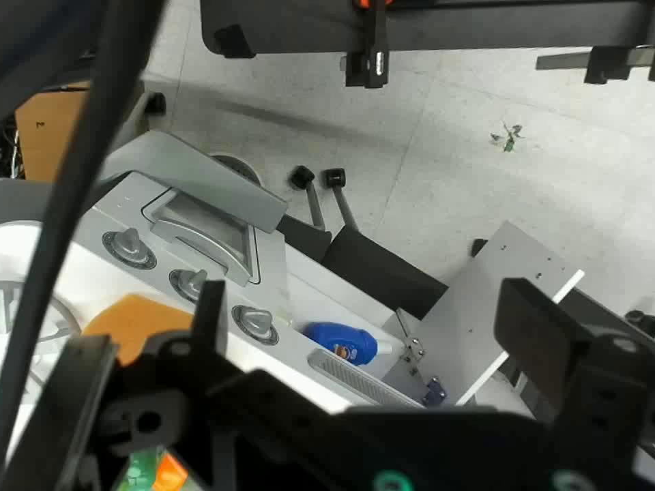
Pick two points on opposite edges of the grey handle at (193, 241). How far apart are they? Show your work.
Real size ≈ 12.2 cm
Endpoints: (158, 220), (250, 276)
Size in the image = √((250 - 158)² + (276 - 220)²) = 108 px
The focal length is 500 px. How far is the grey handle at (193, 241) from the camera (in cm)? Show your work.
Distance from the camera = focal length × real size / size in the image = 500 × 12.2 / 108 = 56.5 cm
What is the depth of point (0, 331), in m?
0.451
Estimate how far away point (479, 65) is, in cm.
124.0
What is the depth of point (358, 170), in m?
1.345
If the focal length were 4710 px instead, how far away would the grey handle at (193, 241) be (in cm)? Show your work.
Distance from the camera = focal length × real size / size in the image = 4710 × 12.2 / 108 = 532.1 cm
